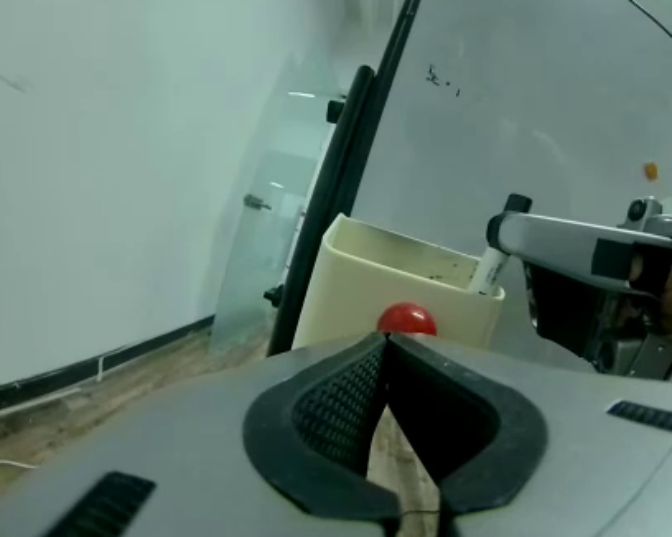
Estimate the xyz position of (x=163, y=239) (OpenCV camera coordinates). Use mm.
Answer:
(-1007, -127, 1355)

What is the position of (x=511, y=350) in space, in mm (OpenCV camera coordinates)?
(178, 95, 224)

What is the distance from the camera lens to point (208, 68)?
3.559ft

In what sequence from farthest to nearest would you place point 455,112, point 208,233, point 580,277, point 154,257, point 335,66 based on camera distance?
point 335,66 > point 208,233 > point 154,257 > point 455,112 > point 580,277

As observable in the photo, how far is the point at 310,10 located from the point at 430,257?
256.6 cm

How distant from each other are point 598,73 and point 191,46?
5.415ft

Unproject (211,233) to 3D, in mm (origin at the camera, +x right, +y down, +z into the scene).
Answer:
(-879, -221, 1705)

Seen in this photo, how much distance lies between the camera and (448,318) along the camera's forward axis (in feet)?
0.440

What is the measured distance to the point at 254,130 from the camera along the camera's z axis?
1662mm

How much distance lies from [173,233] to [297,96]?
1524 mm

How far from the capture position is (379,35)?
2110 mm

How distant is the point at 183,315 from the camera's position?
68.25 inches

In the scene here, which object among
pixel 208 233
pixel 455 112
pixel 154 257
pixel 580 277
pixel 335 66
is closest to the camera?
pixel 580 277

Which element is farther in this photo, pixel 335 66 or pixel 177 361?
pixel 335 66

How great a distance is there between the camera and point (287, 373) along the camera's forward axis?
3.35 inches

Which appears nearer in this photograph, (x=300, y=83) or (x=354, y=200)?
(x=354, y=200)

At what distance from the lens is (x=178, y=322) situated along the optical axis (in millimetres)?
1704

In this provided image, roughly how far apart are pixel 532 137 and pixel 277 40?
2052 millimetres

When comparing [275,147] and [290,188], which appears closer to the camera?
[275,147]

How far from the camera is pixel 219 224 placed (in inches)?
68.66

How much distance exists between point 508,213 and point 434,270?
3.01 inches

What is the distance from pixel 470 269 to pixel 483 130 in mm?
166

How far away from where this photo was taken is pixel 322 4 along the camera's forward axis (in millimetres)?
1530
